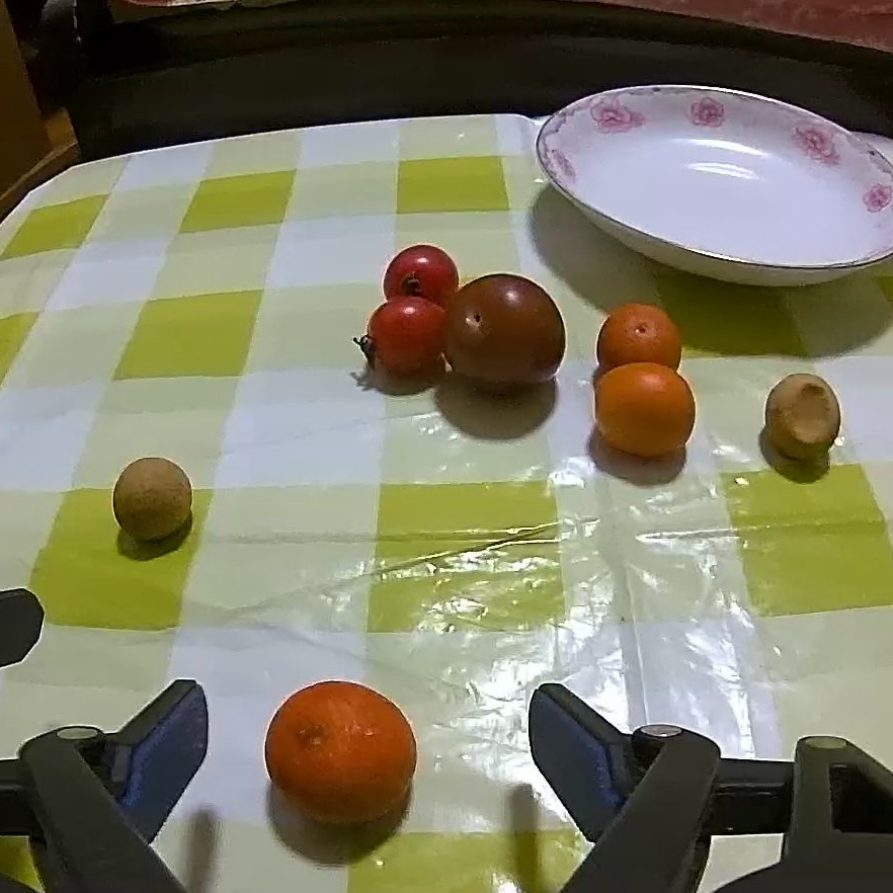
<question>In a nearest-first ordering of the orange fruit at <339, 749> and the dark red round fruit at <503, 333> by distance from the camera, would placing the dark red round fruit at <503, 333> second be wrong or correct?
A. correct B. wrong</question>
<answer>A.</answer>
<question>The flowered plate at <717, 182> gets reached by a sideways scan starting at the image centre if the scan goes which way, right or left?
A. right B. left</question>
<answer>A.</answer>
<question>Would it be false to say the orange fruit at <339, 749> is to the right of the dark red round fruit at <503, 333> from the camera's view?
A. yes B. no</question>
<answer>A.</answer>
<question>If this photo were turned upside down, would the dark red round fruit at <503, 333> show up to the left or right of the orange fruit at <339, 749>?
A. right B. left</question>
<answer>B.</answer>
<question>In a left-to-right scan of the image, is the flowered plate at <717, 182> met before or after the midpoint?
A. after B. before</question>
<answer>A.</answer>
